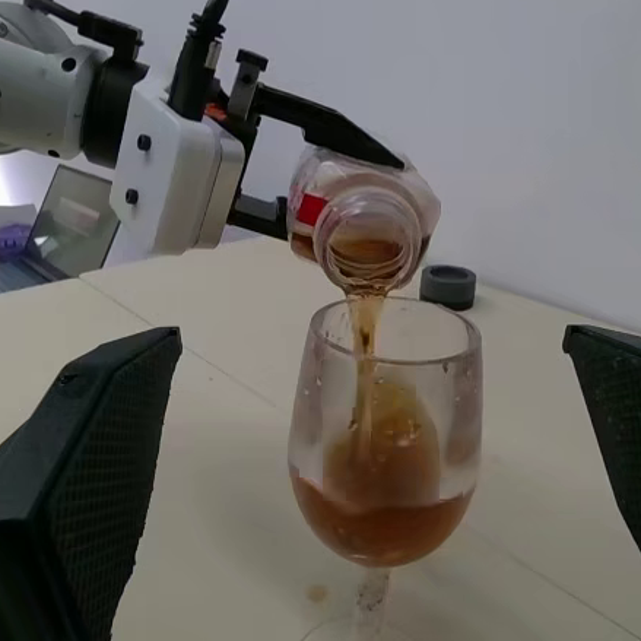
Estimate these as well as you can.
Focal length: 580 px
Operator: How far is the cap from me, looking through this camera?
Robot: 0.634 meters
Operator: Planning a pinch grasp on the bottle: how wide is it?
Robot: 0.056 meters
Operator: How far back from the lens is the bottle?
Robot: 0.209 meters
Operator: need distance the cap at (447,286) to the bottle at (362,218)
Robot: 0.445 meters
